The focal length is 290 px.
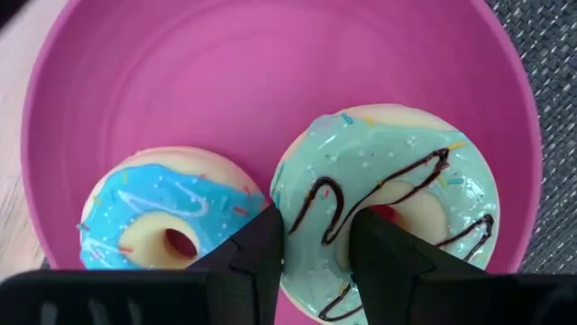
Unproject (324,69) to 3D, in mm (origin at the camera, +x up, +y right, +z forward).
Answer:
(38, 13, 116)

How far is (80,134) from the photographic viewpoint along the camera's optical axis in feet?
0.409

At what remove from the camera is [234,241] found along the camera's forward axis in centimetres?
7.3

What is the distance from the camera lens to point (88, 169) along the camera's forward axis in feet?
0.421

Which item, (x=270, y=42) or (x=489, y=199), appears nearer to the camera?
(x=489, y=199)

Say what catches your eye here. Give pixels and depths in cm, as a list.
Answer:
- blue-iced donut [167, 217]: 10.5 cm
- mint-iced donut [388, 199]: 9.3 cm

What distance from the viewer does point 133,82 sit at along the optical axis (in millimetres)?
120

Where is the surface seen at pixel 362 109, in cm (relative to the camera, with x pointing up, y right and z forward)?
(1.8, 2.3, 9.4)

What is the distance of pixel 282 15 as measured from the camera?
11.1cm

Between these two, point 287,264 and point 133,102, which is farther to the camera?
point 133,102

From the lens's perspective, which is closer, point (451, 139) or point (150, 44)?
point (451, 139)

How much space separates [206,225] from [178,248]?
0.096 feet

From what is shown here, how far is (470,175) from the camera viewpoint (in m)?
0.090

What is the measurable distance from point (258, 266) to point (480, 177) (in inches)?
2.92

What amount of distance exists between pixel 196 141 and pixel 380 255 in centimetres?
9.0

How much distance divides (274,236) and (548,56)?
0.128 m

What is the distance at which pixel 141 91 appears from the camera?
0.122m

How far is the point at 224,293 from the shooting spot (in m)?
0.040
